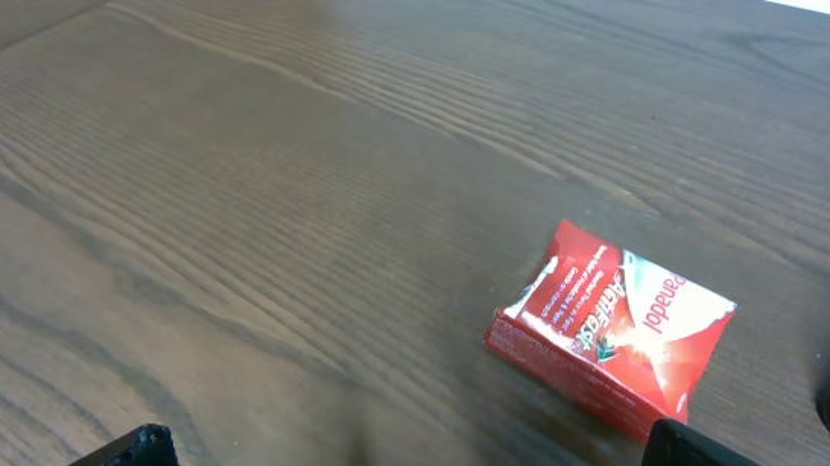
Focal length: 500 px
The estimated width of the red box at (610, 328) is 7.6 centimetres.
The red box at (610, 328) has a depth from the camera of 20.3 centimetres.
